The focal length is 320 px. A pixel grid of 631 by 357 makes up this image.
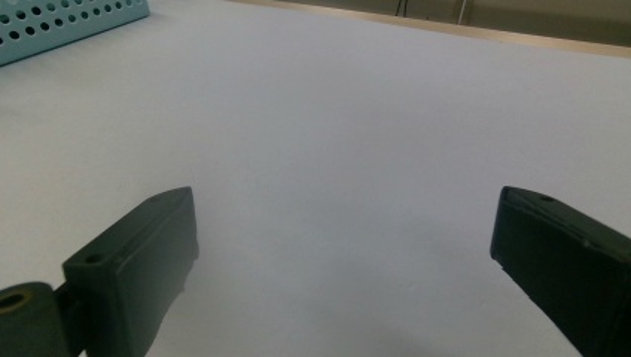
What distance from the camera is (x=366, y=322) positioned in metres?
0.13

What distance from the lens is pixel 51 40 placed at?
1.148 feet

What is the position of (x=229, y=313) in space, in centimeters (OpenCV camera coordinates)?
(-3.6, 5.7, 13.8)

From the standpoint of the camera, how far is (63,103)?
27.0 centimetres

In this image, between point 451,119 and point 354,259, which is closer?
point 354,259

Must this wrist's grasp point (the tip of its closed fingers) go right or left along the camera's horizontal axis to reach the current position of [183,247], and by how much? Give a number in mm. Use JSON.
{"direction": "left", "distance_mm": 43}

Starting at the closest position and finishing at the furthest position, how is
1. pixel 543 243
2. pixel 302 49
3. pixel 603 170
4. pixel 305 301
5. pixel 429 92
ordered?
pixel 543 243 → pixel 305 301 → pixel 603 170 → pixel 429 92 → pixel 302 49

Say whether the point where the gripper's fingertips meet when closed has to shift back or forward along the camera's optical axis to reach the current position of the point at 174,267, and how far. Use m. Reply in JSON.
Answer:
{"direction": "back", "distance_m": 0.033}

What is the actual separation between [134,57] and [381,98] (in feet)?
0.86

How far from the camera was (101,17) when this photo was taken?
0.39 meters

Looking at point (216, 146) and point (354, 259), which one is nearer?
point (354, 259)

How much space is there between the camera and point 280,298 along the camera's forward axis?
0.14 m

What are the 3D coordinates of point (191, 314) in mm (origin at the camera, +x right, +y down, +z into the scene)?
(-53, 58, 138)

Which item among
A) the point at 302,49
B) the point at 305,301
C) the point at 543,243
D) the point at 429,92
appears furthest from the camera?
the point at 302,49

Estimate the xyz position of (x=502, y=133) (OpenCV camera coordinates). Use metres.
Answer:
(0.131, -0.032, 0.224)

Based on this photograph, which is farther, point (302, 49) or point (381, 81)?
point (302, 49)

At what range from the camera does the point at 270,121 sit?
0.24 meters

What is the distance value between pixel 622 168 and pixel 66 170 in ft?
1.15

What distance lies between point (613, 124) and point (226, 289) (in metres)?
0.28

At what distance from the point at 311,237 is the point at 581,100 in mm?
249

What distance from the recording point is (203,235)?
0.17m

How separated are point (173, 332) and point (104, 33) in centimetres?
40.5

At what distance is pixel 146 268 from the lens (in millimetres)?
67

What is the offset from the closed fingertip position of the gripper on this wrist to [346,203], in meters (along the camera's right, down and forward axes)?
(0.009, 0.005, 0.069)

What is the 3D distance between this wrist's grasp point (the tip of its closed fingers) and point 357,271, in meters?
0.05

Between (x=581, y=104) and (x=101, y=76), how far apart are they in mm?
416

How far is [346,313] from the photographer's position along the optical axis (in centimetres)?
13.6
